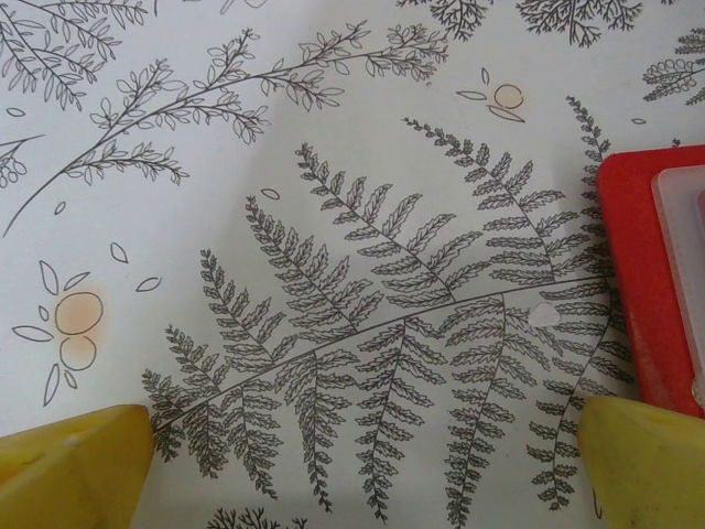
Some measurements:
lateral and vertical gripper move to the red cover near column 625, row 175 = Right by 62 mm, up by 47 mm
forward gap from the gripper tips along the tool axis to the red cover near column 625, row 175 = 31 mm
